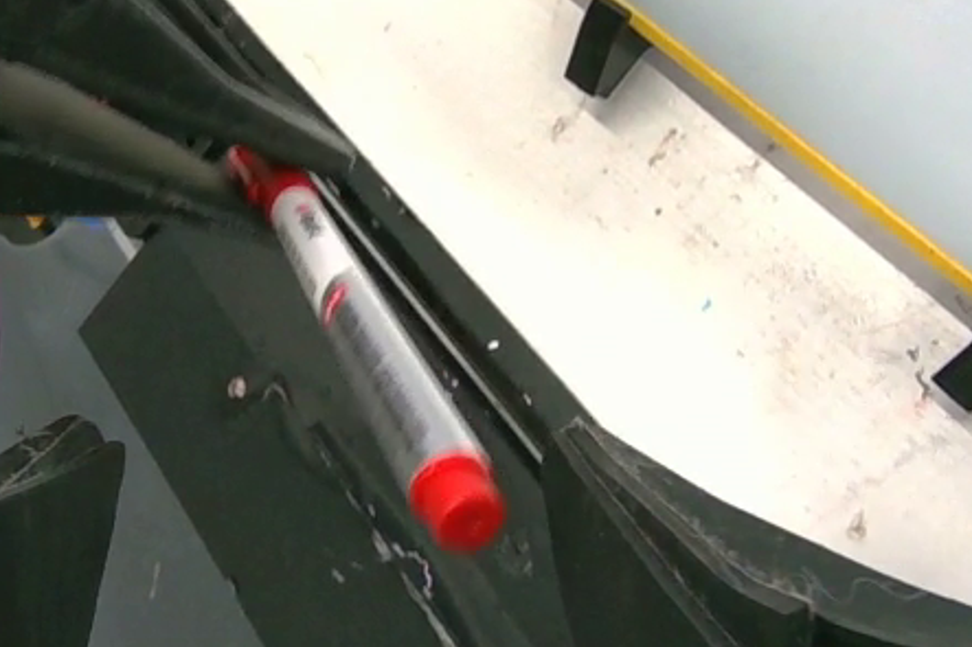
(1) So in this frame, is the gripper off to the left or the right of the marker at <426, 441>? Format: JSON
Solution: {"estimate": "left"}
(2) To withdraw sideways from the red cap at <459, 507>, should the gripper move to the left or to the right? Format: JSON
Solution: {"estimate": "left"}
